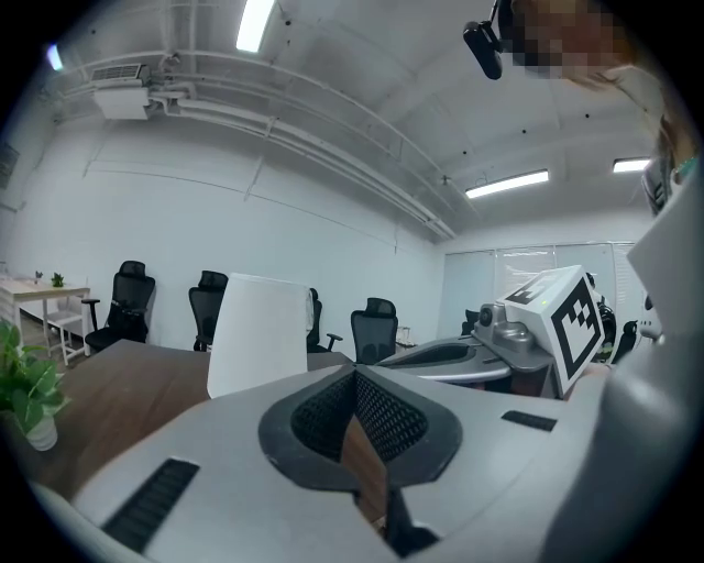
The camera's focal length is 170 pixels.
closer: the surface at <413, 244> or the surface at <393, 173>: The surface at <393, 173>.
greater camera distance (the surface at <441, 326>, the surface at <257, 214>): The surface at <441, 326>.
camera-nearest of the surface at <472, 299> and the surface at <349, 152>: The surface at <349, 152>.
viewer distance to the surface at <430, 408>: 0.06 m.
the surface at <441, 326>–the surface at <349, 152> distance: 3.71 m.
range the surface at <257, 214> to the surface at <472, 299>: 3.80 m.
